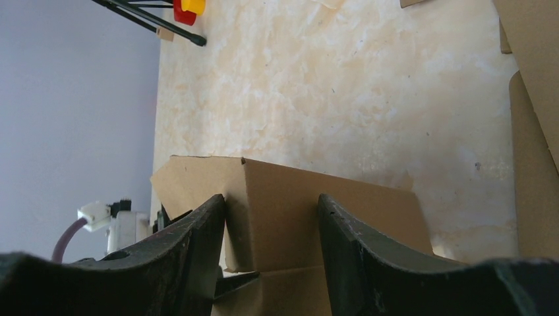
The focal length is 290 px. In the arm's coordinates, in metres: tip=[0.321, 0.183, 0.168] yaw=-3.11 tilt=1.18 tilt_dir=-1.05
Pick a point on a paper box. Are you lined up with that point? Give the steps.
Paper box: pixel (270, 192)
Where the gripper would land if it went straight down: (272, 199)
Offset right in the picture ≈ 0.012 m
Offset up in the picture ≈ 0.005 m
Picture right, in the arm's axes = (cos(yaw), sin(yaw)) = (cos(-3.11), sin(-3.11)) = (-1.000, -0.032)
Picture up, in the arm's axes = (-sin(yaw), cos(yaw)) = (0.032, -1.000)
Move = offset right × picture right + offset up × picture up = 0.012 × (-1.000, -0.032) + 0.005 × (0.032, -1.000) = (-0.012, -0.005) m
Target = tip + move = (0.321, 0.183) + (-0.012, -0.005) = (0.309, 0.178) m
Distance to move = √((-0.012)² + (-0.005)²) = 0.013 m
Lined up (within 0.02 m)? 0.013 < 0.02, so yes
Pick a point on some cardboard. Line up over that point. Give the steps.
Cardboard: pixel (536, 178)
Where the gripper would land if it went straight down: (272, 199)
Offset right in the picture ≈ 0.088 m
Offset up in the picture ≈ 0.012 m
Picture right, in the arm's axes = (cos(yaw), sin(yaw)) = (cos(-3.11), sin(-3.11)) = (-1.000, -0.032)
Picture up, in the arm's axes = (-sin(yaw), cos(yaw)) = (0.032, -1.000)
Move = offset right × picture right + offset up × picture up = 0.088 × (-1.000, -0.032) + 0.012 × (0.032, -1.000) = (-0.088, -0.015) m
Target = tip + move = (0.321, 0.183) + (-0.088, -0.015) = (0.233, 0.168) m
Distance to move = √((-0.088)² + (-0.015)²) = 0.089 m
Lined up before moving (within 0.02 m)? 0.089 ≥ 0.02, so no
